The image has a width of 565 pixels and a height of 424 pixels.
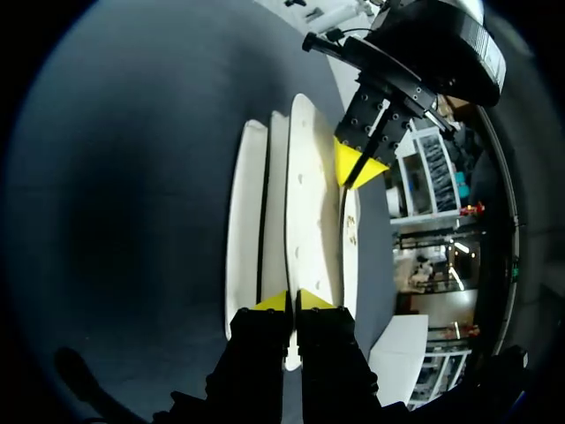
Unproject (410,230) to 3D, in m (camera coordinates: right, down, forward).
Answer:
(1.750, 0.161, 2.360)

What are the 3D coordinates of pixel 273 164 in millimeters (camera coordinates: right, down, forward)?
(-17, -51, 169)

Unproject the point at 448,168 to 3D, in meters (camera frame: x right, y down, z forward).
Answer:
(2.019, -0.669, 1.732)

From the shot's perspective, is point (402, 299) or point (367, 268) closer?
point (367, 268)

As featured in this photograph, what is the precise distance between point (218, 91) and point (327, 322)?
0.205 meters

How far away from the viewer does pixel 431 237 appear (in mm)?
2145

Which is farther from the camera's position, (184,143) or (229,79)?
(229,79)

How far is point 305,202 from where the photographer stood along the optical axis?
0.130 m

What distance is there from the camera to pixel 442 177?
1789 mm

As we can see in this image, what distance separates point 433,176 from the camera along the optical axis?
1.886 meters

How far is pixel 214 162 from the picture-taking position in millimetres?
136

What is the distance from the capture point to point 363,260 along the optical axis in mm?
347

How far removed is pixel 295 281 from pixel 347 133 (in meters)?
0.109

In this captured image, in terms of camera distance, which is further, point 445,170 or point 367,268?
point 445,170

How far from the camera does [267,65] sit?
203 millimetres

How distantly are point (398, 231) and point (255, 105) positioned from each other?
273.9cm

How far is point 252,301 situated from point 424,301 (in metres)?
4.588

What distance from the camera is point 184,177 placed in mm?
116

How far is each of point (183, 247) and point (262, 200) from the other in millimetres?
79

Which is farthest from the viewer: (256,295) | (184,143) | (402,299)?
(402,299)

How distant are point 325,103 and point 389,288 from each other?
1.859 feet

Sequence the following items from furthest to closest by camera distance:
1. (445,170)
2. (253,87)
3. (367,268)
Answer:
(445,170) → (367,268) → (253,87)

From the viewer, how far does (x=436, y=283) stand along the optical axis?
10.191 ft
